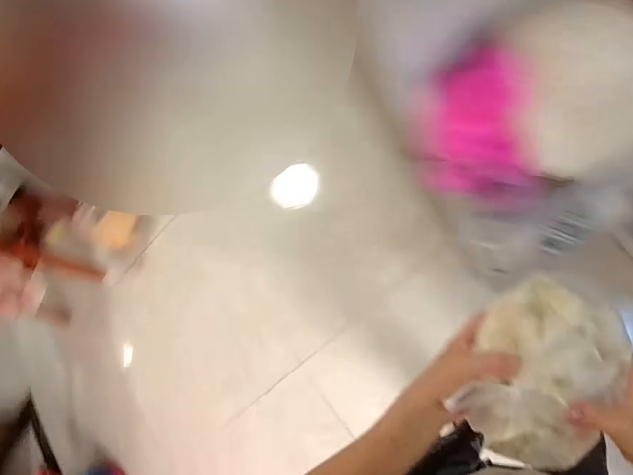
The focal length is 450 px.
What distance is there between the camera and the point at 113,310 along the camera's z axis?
1650 mm

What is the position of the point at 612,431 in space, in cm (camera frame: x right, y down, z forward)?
(24.5, 17.6, 29.6)

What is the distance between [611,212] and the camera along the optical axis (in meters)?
0.429

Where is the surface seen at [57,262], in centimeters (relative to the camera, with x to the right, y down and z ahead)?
(-109.2, 10.7, 161.9)

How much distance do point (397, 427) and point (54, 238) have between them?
1695mm

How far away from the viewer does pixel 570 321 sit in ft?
1.088

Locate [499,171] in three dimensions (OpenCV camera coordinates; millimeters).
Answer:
(113, -41, 259)

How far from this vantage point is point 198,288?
149.5cm

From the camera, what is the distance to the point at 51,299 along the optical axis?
162.2 cm

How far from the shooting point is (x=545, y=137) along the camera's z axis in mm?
239

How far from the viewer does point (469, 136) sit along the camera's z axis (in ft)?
0.835

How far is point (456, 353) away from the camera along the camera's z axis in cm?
39.0

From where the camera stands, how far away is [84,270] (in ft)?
5.347

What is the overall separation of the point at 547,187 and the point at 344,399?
1165 mm
